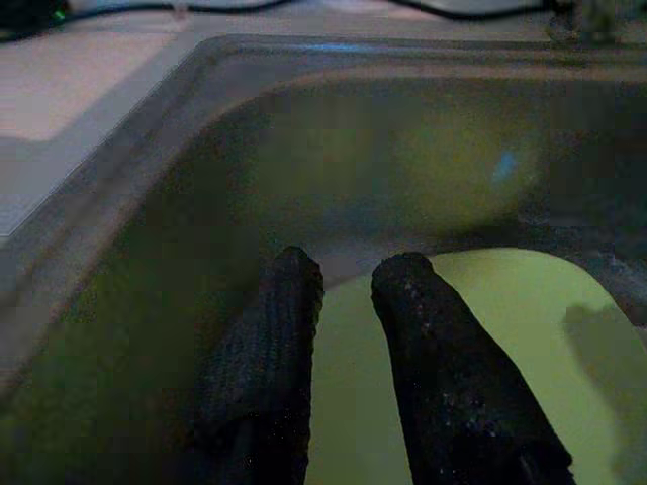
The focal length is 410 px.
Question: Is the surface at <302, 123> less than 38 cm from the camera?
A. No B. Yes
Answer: B

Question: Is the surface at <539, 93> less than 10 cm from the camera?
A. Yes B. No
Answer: B

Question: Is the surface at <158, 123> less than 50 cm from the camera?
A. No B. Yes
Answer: B

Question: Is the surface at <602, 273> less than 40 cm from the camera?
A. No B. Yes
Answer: B

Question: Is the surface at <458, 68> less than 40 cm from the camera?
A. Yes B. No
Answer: A

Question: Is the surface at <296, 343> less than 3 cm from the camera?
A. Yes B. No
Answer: B

